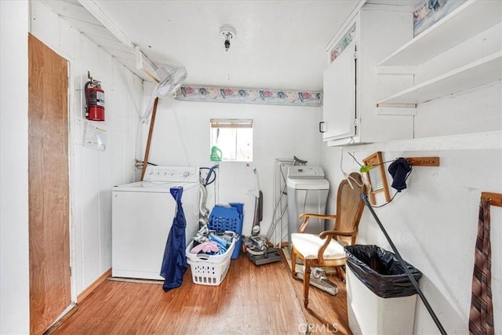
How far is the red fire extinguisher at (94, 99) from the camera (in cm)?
171.7
